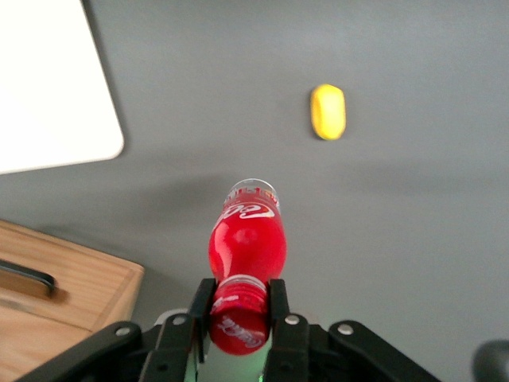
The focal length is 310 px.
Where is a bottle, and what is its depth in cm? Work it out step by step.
Position in the image: (247, 234)
Edges: (211, 267), (282, 267)
Size in pixels = 282 - 211 = 71 px
Real size: about 4.2 cm
Distance from the camera = focal length * real size / size in pixels = 310 * 4.2 / 71 = 18.3 cm
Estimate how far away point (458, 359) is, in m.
0.70
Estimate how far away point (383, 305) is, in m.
0.64
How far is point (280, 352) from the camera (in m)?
0.08
